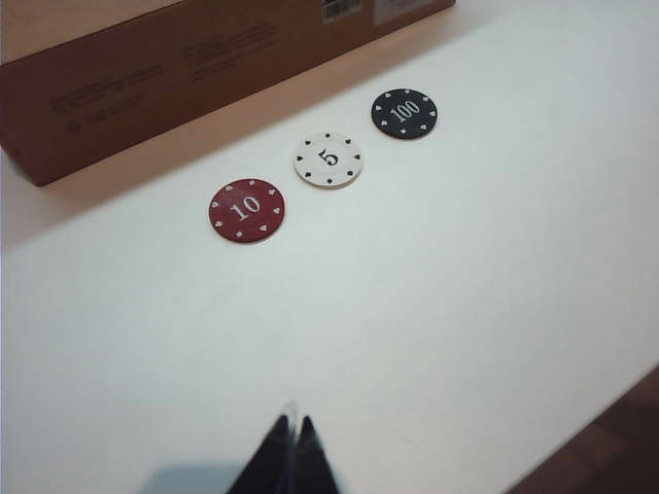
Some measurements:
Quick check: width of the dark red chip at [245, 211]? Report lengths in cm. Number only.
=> 3.8
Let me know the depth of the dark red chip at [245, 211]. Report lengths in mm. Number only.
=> 242
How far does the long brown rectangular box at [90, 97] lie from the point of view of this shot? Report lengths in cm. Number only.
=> 23.2
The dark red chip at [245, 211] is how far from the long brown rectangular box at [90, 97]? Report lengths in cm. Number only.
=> 9.3
